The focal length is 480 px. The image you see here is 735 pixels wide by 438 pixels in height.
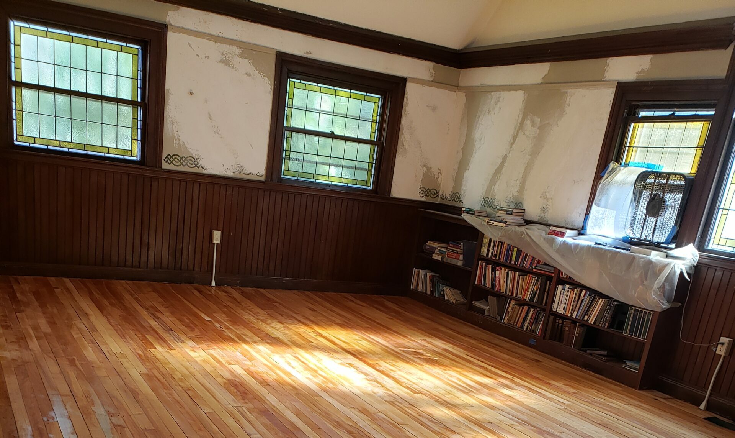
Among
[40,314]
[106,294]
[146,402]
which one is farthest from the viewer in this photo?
[106,294]

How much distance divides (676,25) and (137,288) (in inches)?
207

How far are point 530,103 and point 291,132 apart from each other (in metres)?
2.57

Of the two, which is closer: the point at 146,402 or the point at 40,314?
the point at 146,402

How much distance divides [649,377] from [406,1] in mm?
4225

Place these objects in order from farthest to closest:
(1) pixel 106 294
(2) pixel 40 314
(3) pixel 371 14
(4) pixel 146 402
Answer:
(3) pixel 371 14, (1) pixel 106 294, (2) pixel 40 314, (4) pixel 146 402

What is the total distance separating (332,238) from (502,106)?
2413mm

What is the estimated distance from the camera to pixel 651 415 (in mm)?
3322

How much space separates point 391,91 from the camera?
18.3 ft

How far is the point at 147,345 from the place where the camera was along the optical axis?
3.36 metres

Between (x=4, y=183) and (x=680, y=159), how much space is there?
5908 mm

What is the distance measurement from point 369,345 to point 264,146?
2.42 meters

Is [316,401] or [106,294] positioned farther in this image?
[106,294]

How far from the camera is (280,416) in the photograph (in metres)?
2.63

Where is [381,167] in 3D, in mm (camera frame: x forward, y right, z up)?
(5668, 170, 609)

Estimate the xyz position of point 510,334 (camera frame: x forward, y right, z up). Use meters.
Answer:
(4.64, 1.39, -1.12)

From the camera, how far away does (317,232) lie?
5.47m

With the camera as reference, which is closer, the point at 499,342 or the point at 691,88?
the point at 691,88

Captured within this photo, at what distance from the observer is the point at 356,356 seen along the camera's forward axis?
3711 millimetres

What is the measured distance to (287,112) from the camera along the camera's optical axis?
5.23 m

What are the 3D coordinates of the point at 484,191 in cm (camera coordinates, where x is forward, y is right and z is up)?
(540, 132, 31)

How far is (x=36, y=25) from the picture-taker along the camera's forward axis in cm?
430

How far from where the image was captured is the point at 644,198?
12.9ft
